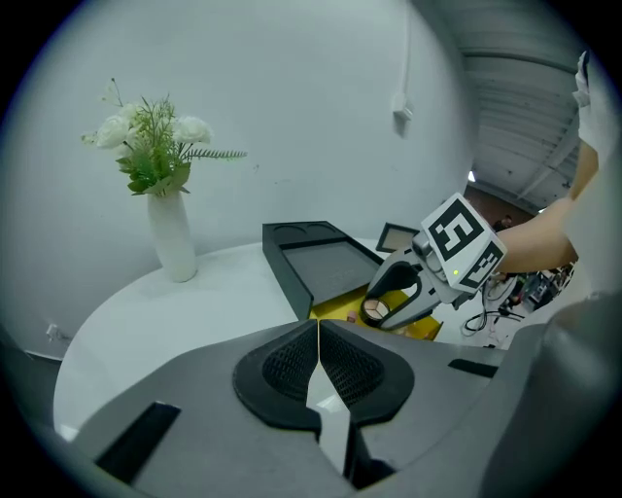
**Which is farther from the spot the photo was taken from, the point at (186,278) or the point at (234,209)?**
the point at (234,209)

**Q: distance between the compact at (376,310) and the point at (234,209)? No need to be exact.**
16 in

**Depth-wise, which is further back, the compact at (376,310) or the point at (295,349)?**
the compact at (376,310)

